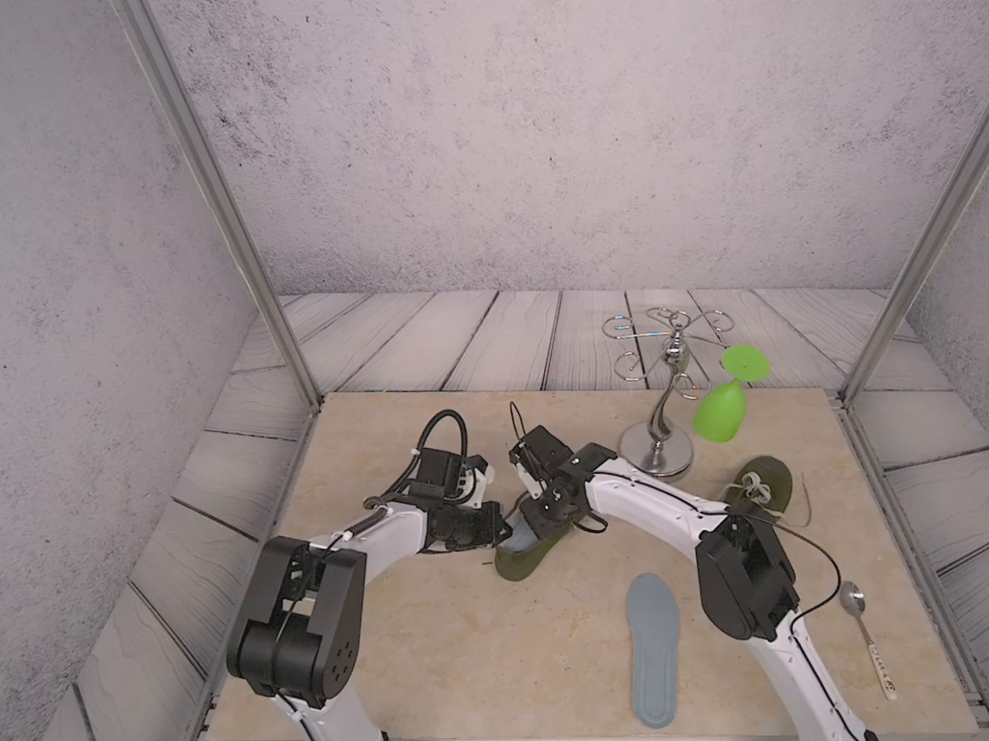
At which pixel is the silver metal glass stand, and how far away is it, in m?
(666, 342), 0.924 m
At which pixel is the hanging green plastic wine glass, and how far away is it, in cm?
(719, 411), 96.6 cm
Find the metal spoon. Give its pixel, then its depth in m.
(888, 688), 0.828 m
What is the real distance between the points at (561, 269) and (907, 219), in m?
0.598
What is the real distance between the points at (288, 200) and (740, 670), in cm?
104.0
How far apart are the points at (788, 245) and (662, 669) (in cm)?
75.1
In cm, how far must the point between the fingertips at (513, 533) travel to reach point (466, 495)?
13.6
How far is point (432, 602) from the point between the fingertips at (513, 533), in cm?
17.4
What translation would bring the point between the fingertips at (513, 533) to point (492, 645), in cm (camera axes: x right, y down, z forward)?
-2.9, 16.4, -6.3
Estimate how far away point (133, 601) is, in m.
0.735
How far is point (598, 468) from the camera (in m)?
0.721
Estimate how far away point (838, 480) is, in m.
1.086
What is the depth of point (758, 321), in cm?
113.8
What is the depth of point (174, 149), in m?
0.830
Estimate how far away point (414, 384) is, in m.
1.267
